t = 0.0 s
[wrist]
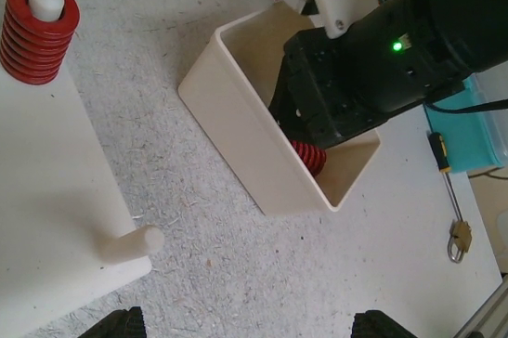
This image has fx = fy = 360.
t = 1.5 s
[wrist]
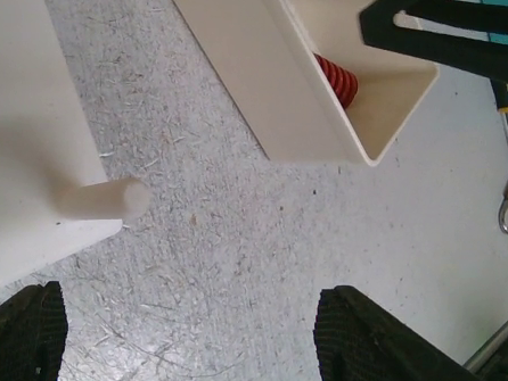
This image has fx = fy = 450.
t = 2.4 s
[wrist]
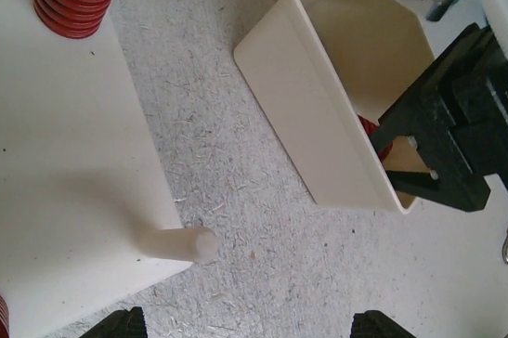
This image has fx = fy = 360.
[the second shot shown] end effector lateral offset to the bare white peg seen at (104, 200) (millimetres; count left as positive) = 31
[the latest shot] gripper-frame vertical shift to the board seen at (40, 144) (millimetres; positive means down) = -27
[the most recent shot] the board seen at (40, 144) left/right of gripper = left
